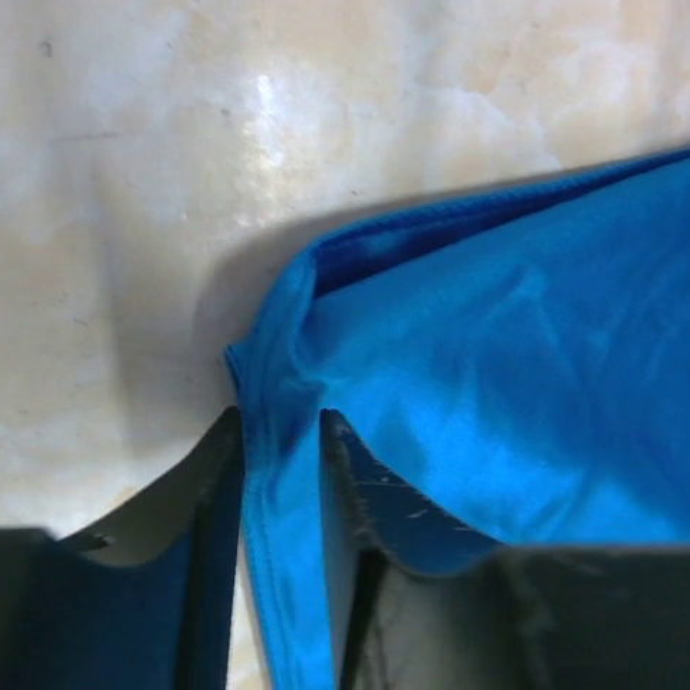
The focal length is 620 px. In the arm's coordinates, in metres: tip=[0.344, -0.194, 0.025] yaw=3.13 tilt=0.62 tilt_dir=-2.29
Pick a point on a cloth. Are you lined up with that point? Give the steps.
Cloth: at (569, 337)
Spot straight below the gripper: (279, 423)
Offset right in the image ≈ 0.100 m
Offset up in the image ≈ 0.003 m
Image right, in the arm's axes = (cos(yaw), sin(yaw)) = (cos(3.13), sin(3.13)) = (-1.000, 0.012)
Image up, in the arm's axes = (-sin(yaw), cos(yaw)) = (-0.012, -1.000)
Move = offset right × image right + offset up × image up = 0.100 × (-1.000, 0.012) + 0.003 × (-0.012, -1.000) = (-0.100, -0.002) m
New position = tip + move = (0.344, -0.194) + (-0.100, -0.002) = (0.244, -0.196) m
Length of the move = √((-0.100)² + (-0.002)²) = 0.100 m
Lined up (within 0.02 m)? 0.100 ≥ 0.02, so no
